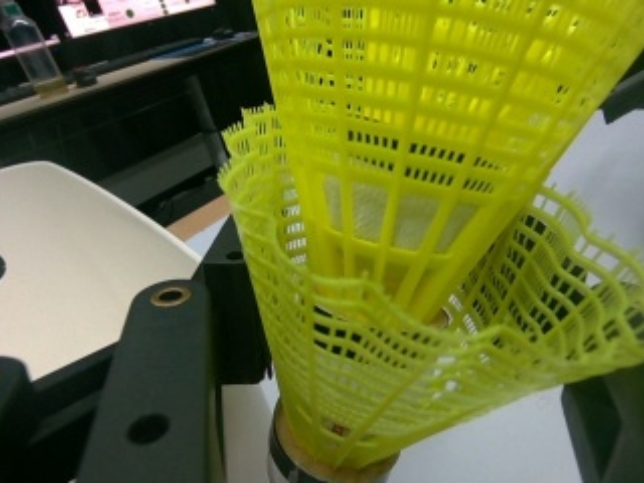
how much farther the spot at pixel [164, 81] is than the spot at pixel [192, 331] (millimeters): 1121
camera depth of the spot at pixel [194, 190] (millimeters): 2295
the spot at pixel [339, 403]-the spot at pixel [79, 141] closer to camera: spot at pixel [339, 403]
